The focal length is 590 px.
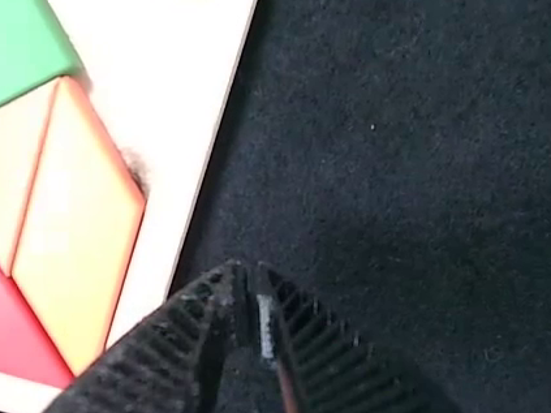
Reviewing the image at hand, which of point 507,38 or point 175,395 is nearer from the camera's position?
point 175,395

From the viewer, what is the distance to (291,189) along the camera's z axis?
153 millimetres

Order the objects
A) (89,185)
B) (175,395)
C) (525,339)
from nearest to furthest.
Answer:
(175,395) < (89,185) < (525,339)

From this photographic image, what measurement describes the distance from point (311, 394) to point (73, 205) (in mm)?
79

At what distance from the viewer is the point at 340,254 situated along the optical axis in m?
0.156

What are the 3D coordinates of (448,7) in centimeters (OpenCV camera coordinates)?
(4.4, -5.0, 14.9)

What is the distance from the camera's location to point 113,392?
0.093 meters

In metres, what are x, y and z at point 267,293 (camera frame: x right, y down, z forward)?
(-0.002, 0.018, 0.121)

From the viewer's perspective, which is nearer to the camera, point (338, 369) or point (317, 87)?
point (338, 369)

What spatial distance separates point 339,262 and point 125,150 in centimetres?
6.2

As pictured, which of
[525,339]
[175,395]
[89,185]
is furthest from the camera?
[525,339]

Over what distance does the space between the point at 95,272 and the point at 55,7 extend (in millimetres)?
64

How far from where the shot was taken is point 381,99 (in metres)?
0.151

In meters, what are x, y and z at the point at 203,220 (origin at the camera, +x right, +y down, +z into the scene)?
(-0.018, 0.004, 0.153)

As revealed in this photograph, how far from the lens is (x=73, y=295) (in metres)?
0.145

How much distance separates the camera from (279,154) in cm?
15.2

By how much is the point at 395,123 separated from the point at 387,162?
0.034ft

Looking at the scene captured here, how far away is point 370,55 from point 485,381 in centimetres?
9.4

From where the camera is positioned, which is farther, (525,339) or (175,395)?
(525,339)

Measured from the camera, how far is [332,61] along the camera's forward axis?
0.149 meters

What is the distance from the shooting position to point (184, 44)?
145 mm

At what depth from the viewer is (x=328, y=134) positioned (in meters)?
0.152

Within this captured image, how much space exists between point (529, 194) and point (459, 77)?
0.037m
